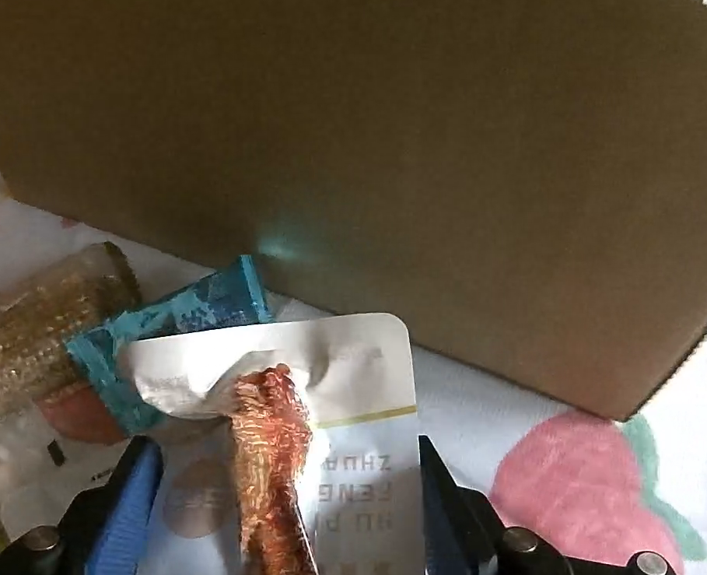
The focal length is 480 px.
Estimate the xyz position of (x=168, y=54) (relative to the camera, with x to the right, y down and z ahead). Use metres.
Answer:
(-0.046, -0.063, 0.109)

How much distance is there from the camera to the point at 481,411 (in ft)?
0.469

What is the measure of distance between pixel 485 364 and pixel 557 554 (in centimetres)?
8.4

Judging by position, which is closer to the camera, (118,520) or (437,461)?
(118,520)

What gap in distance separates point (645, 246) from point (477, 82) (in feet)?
0.171

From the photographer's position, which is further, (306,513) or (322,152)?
(322,152)

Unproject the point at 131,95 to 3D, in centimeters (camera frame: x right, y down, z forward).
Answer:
(-6.5, -6.0, 12.5)

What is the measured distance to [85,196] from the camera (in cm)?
17.9

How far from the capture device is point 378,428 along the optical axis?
101 mm

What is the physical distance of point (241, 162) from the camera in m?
0.130

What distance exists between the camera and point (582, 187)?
0.094m

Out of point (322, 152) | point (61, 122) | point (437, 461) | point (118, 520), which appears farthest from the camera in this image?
point (61, 122)

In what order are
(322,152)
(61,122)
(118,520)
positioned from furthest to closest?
(61,122) → (322,152) → (118,520)

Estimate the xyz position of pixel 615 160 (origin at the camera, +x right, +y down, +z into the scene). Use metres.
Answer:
(0.054, -0.026, 0.086)

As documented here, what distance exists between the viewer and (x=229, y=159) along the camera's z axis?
131mm

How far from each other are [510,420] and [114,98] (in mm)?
159

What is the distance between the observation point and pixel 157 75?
11.6cm

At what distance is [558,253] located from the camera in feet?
0.355

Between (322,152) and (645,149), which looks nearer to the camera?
(645,149)

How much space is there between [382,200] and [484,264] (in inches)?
1.21

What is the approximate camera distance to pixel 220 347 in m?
0.103

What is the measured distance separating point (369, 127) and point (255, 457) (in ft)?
0.249

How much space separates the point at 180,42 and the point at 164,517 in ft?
0.375
